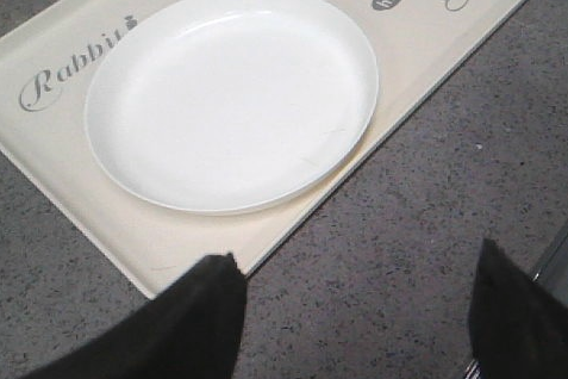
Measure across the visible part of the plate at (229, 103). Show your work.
Actual size ≈ 18.2 cm
Edge pixels: (86, 100), (375, 100)
Size in pixels = 375 - 86 = 289 px
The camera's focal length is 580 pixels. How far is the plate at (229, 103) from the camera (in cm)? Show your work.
Depth = focal length * actual size / size in pixels = 580 * 18.2 / 289 = 36.5 cm
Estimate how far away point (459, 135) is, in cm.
36.2
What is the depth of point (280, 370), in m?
0.291
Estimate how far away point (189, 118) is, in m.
0.378
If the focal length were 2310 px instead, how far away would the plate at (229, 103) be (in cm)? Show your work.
Depth = focal length * actual size / size in pixels = 2310 * 18.2 / 289 = 145.5 cm
